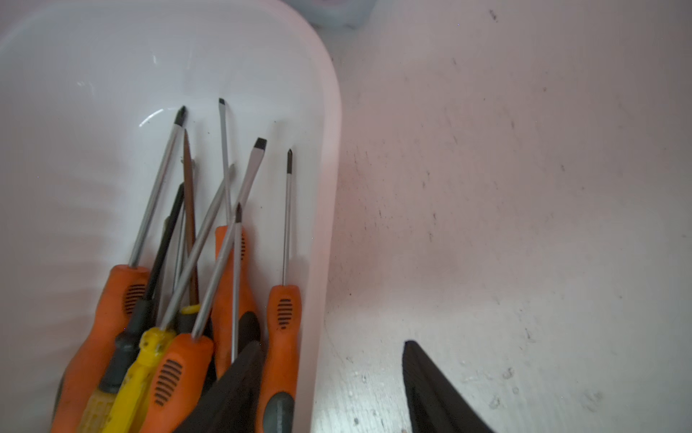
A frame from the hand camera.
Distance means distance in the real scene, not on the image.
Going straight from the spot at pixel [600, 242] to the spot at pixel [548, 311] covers 4 centimetres.
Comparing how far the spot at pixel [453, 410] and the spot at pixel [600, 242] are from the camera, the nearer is the spot at pixel [453, 410].
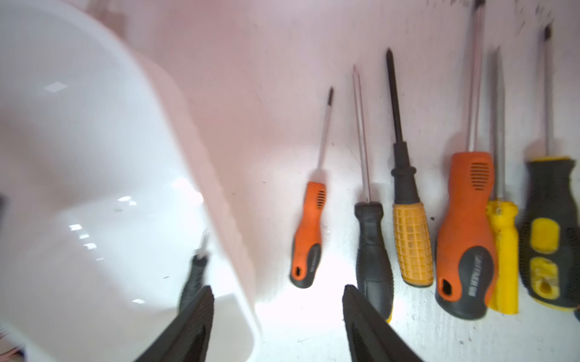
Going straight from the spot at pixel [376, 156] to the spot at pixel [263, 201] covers 11 centimetres.
